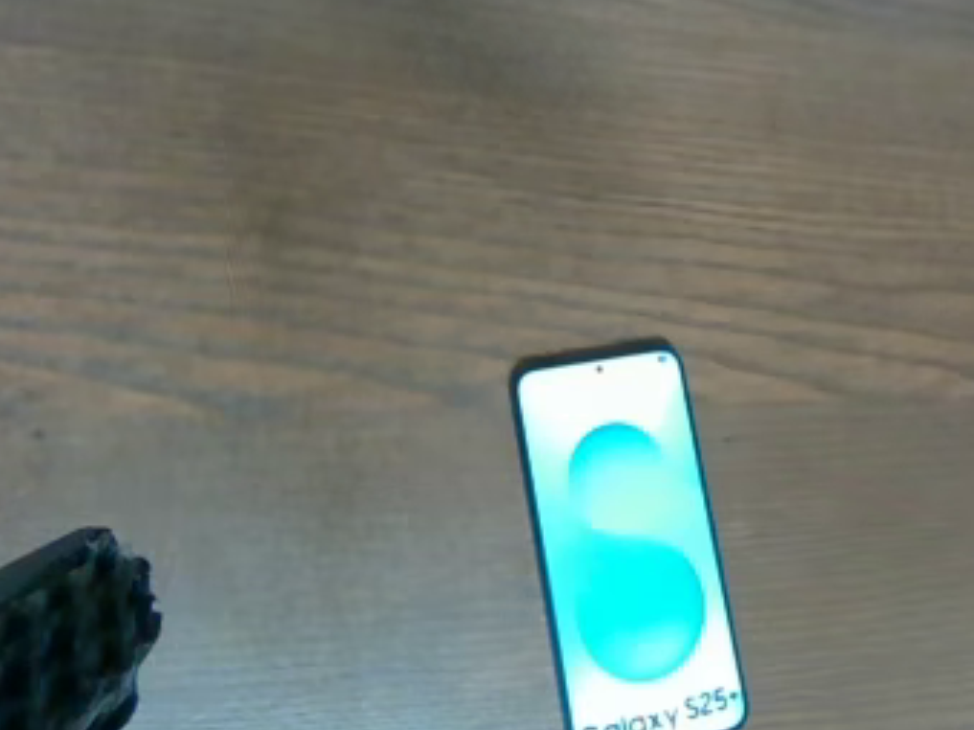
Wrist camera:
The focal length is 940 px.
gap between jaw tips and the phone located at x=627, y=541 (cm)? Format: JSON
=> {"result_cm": 29.2}
